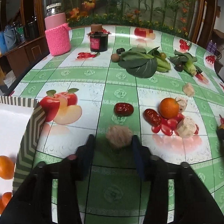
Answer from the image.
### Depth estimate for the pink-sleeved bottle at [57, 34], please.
~22.0cm

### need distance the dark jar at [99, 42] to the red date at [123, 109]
~24.0cm

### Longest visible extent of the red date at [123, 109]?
~2.8cm

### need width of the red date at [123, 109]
~1.9cm

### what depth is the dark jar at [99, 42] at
~26.0cm

